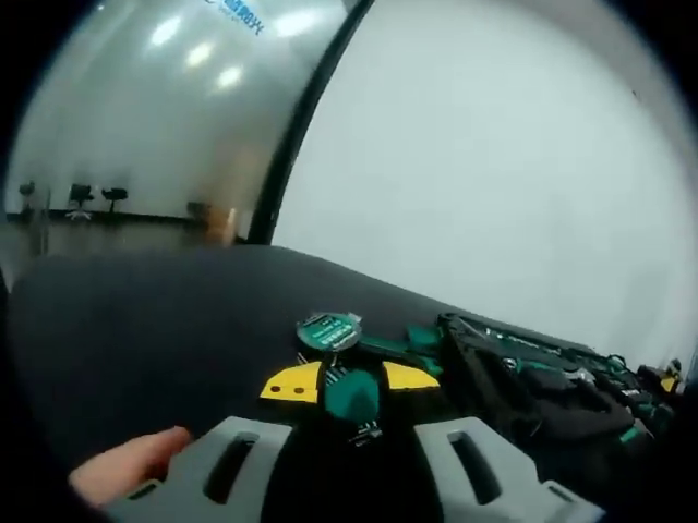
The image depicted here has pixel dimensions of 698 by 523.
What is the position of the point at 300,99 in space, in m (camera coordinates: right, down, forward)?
(-0.173, -0.524, 0.602)

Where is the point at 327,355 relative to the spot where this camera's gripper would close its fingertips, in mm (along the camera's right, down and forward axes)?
(-17, 22, 42)

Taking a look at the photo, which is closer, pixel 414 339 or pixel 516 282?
pixel 414 339

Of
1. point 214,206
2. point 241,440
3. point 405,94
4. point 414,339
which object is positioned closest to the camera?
point 241,440

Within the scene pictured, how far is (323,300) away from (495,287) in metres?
0.500

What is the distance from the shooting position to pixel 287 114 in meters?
0.588

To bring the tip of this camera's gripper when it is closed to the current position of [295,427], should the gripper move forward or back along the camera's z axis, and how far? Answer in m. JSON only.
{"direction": "back", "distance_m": 0.068}

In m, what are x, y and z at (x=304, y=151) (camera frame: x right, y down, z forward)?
(-0.152, -0.340, 0.651)

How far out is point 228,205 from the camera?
534 mm

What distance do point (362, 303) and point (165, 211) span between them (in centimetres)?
43.8

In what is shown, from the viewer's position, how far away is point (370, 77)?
589 millimetres

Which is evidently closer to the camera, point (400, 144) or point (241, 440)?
point (241, 440)

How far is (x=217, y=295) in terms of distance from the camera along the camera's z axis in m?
0.221

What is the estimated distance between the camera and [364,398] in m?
0.139

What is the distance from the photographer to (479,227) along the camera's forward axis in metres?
0.561

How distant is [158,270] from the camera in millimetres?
208

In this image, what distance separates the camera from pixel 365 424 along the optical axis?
113mm

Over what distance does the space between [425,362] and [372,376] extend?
2.42 inches

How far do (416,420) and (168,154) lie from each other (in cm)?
52.1

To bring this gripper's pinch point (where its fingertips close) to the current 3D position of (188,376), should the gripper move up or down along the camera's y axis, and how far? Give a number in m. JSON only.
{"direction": "down", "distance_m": 0.020}

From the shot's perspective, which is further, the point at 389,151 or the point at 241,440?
the point at 389,151

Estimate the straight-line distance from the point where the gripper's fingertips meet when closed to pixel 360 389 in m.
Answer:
0.049

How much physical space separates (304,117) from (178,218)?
19.44 inches

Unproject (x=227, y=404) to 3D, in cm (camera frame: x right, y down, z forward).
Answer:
(-7.1, 8.1, 9.7)

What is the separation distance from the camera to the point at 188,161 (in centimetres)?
35.8

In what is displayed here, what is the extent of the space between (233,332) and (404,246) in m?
0.512

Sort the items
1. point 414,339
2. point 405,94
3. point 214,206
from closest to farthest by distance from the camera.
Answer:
point 414,339 → point 214,206 → point 405,94
